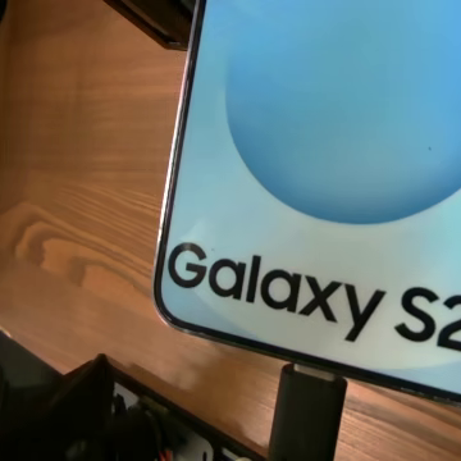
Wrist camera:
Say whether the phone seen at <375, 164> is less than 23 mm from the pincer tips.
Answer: No.
